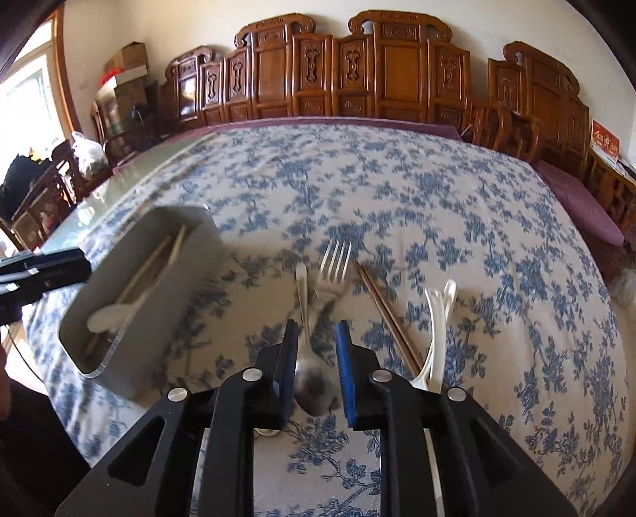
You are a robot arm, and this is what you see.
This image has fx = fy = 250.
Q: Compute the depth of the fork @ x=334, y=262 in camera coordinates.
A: 241 mm
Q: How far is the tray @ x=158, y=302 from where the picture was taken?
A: 173 mm
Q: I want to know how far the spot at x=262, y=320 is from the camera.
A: 202 mm
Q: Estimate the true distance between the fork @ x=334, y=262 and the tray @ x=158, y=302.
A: 167 mm
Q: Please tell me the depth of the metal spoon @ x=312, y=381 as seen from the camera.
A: 163 mm
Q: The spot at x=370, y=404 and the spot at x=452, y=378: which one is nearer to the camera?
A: the spot at x=370, y=404
